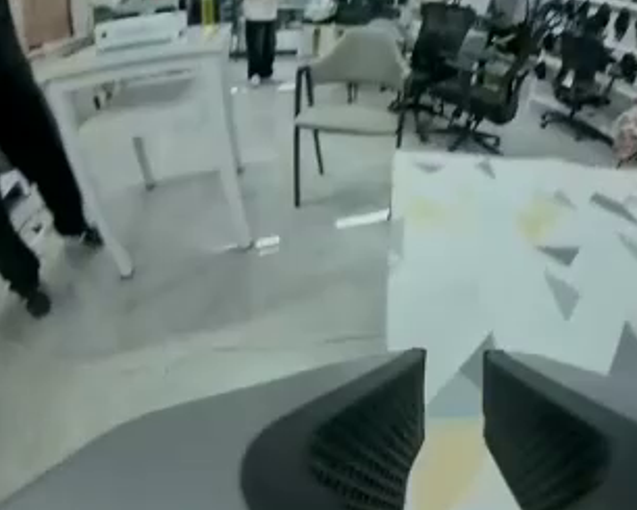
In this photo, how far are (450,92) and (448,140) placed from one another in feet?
1.756

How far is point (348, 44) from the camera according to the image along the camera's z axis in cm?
134.4

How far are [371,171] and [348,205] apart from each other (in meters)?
0.375

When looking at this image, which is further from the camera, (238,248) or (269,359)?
(238,248)

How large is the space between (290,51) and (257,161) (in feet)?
12.614

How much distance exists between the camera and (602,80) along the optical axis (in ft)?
6.028

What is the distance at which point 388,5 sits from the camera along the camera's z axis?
122.23 inches

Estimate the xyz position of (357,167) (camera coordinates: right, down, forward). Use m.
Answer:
(0.210, -0.517, 1.842)

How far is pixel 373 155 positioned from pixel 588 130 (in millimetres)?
2521

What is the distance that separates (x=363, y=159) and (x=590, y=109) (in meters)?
2.608

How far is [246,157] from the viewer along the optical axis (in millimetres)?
1993

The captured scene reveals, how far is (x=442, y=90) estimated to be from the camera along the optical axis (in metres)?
1.666

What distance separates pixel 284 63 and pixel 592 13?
12.972 ft

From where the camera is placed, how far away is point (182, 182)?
180.1 cm

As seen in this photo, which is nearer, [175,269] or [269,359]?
[269,359]

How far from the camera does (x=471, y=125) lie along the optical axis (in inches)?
72.58

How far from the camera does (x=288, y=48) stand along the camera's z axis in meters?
4.662

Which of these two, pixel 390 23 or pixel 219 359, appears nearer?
pixel 219 359

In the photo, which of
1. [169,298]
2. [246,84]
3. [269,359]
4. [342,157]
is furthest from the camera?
[246,84]

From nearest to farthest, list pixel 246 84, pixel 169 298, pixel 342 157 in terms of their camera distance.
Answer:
pixel 169 298 → pixel 342 157 → pixel 246 84

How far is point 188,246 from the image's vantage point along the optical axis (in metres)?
1.393

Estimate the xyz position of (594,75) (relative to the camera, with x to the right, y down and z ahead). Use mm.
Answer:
(2344, -1601, 1744)

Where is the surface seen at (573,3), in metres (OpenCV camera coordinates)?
(2.403, -2.639, 1.830)
